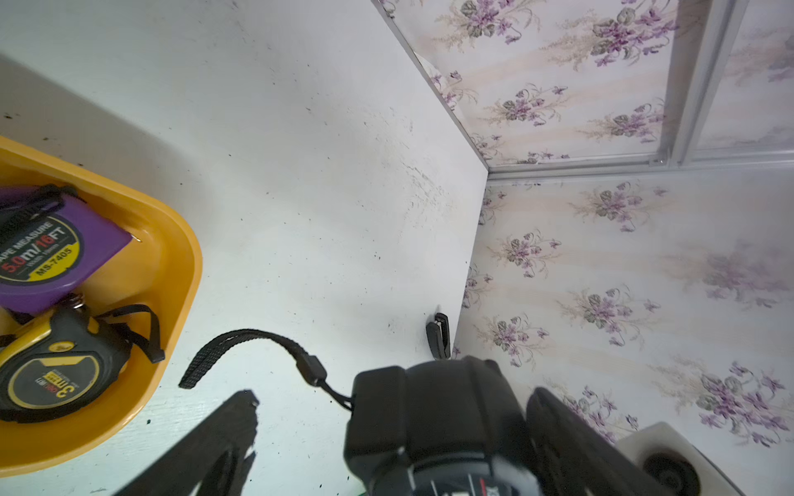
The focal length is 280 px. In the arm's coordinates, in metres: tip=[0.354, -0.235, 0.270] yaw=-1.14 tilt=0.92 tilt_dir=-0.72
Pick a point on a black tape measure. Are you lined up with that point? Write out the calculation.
Black tape measure: at (64, 357)
Spot straight below the gripper: (393, 401)
Gap right in the picture ~ -0.074 m
Gap up in the picture ~ -0.030 m (measured parallel to the ground, though from here the point appears above the landing spot)
Picture right, in the arm's axes = (cos(yaw), sin(yaw)) = (cos(-1.14), sin(-1.14)) = (0.418, -0.909)
Picture up, in the arm's axes = (-sin(yaw), cos(yaw)) = (0.909, 0.418)
Move = gap right * picture right + gap up * picture up = -0.074 * (0.418, -0.909) + (-0.030) * (0.909, 0.418) = (-0.058, 0.055) m
New position = tip + move = (0.354, -0.235) + (-0.058, 0.055) = (0.296, -0.180) m
Distance to move = sqrt((-0.058)**2 + 0.055**2) = 0.080 m
Lined up (within 0.02 m)? 0.080 >= 0.02, so no
